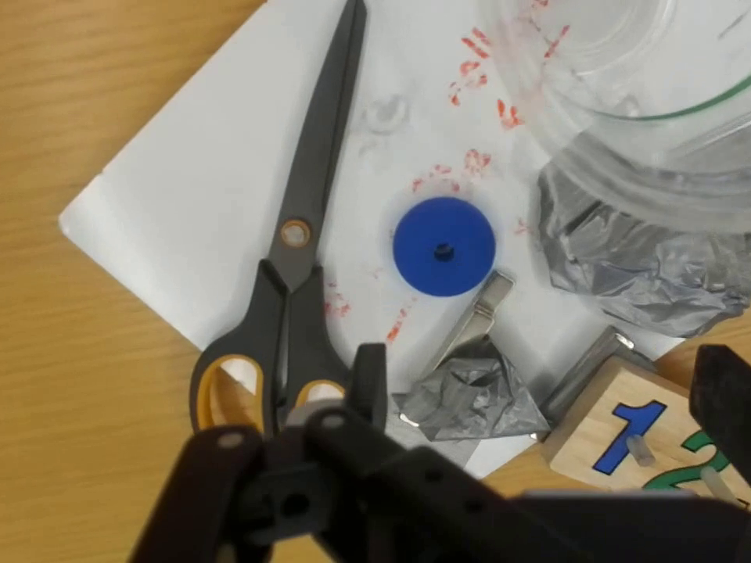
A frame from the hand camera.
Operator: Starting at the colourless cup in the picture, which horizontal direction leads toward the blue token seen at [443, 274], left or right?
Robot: Left
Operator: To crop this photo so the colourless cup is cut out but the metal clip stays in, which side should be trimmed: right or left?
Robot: Right
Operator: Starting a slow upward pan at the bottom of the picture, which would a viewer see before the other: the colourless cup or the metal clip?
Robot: The metal clip
